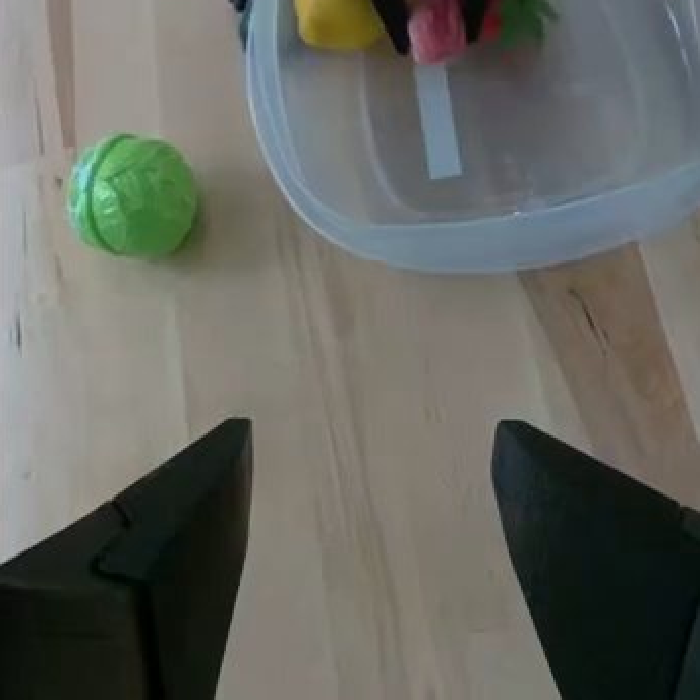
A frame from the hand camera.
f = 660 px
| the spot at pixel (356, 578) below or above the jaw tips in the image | below |
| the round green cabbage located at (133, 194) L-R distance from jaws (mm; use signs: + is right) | -84 |
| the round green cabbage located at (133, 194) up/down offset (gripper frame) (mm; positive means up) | 22 |
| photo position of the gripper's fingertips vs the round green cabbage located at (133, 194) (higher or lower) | lower |
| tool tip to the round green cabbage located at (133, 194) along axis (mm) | 157 |
